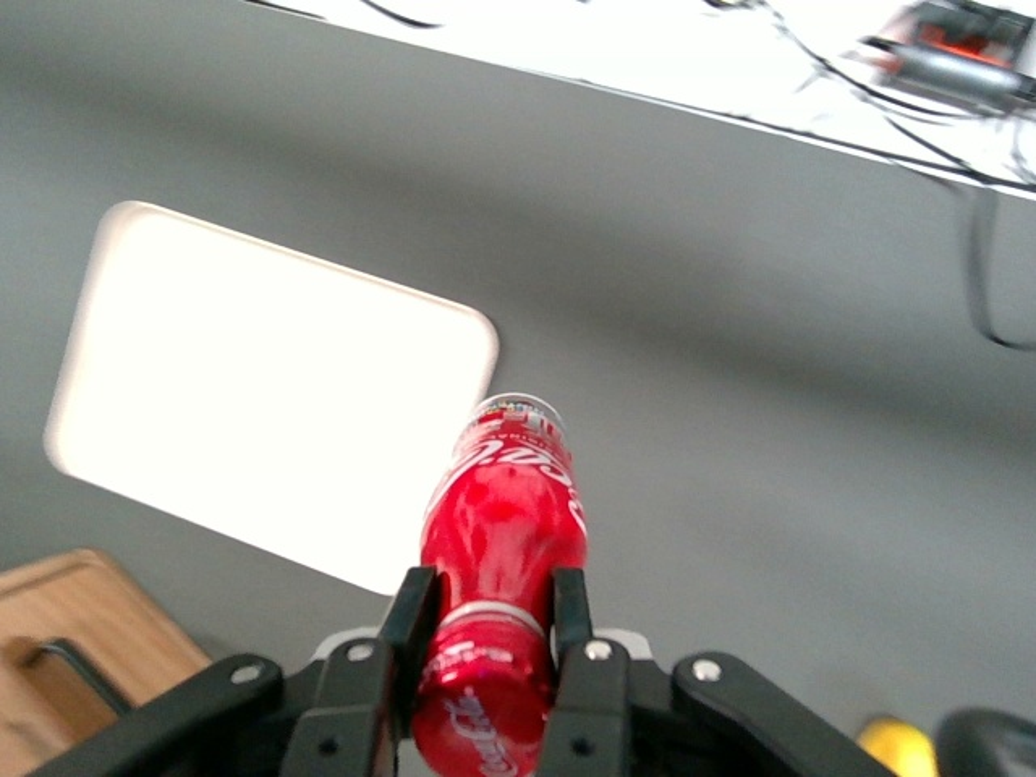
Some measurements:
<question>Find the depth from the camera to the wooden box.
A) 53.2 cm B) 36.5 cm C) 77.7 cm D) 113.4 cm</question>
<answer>A) 53.2 cm</answer>
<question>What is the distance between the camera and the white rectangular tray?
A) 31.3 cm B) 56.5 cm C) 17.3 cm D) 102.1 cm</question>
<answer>B) 56.5 cm</answer>
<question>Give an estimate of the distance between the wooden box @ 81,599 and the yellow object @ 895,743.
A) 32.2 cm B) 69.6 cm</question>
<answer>B) 69.6 cm</answer>
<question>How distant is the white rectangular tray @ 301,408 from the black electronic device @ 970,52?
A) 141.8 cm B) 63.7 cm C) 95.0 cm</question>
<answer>B) 63.7 cm</answer>
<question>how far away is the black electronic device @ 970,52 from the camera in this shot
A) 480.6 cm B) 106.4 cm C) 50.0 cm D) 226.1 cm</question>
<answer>C) 50.0 cm</answer>
